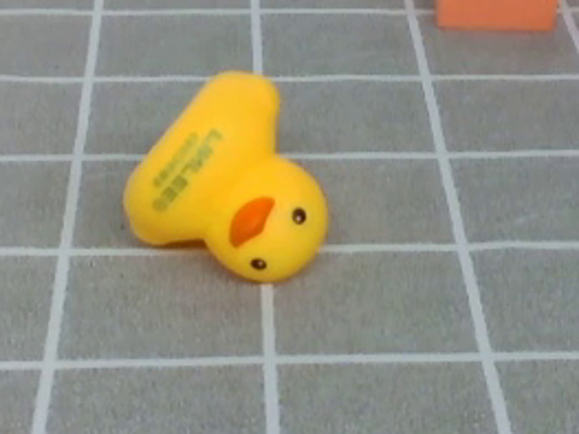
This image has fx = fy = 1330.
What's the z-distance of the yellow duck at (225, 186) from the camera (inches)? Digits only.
12.2
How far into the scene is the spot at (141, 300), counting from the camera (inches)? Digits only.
12.4
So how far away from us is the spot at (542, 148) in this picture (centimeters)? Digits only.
36.6
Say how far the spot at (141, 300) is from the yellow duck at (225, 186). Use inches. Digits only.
1.3
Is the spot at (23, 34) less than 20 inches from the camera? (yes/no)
Yes
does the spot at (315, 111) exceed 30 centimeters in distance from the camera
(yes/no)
Yes
